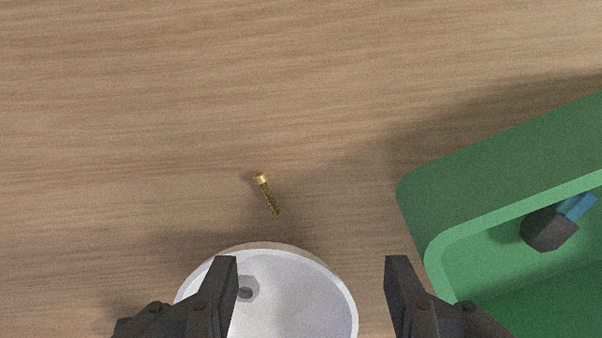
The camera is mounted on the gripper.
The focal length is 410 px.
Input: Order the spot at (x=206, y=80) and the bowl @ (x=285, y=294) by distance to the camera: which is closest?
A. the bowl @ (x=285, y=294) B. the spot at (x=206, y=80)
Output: B
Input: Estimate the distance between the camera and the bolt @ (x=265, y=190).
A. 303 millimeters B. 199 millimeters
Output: B
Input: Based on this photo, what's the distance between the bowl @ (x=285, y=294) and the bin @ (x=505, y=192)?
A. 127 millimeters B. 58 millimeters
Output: A
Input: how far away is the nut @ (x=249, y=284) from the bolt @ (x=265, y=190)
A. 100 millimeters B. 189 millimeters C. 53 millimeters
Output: C
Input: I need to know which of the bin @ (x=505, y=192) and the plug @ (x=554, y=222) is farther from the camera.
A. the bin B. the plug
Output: B
